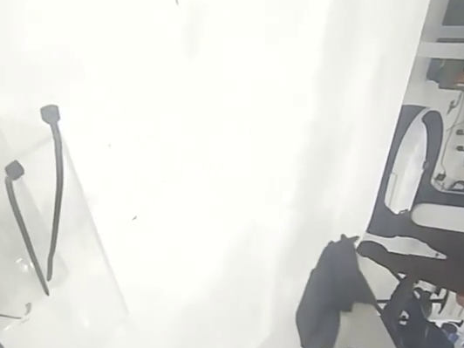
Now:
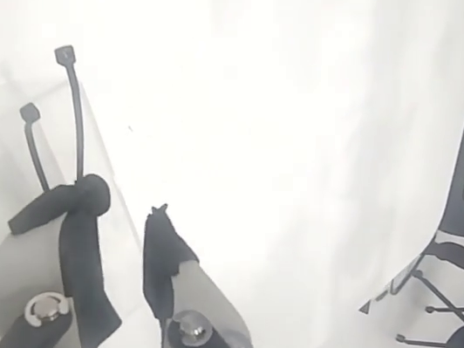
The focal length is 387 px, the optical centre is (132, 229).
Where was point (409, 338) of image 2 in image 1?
hidden
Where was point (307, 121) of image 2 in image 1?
[262, 141]
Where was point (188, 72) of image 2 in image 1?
[162, 96]
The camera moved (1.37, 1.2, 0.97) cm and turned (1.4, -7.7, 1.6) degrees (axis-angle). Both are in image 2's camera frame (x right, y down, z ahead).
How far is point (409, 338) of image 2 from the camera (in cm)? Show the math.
In image 1: hidden, so can't triangulate
Estimated depth: about 293.8 cm
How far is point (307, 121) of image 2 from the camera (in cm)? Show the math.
In image 1: (262, 141)
Lens distortion: small
Without the rotation = (262, 141) rotated by (-1.4, 7.7, -1.6) degrees = (319, 142)
Parallax in y = 142 - 121 = 21 px
Pixels from centre = 142 - 229 = -87 px
Depth = (focal length * move down - pixels from centre * move ahead) / parallax = (387 * 1.2 - (-87) * 0.97) / 21 = (464.4 - (-84.39)) / 21 = 548.79 / 21 = 26.1 cm
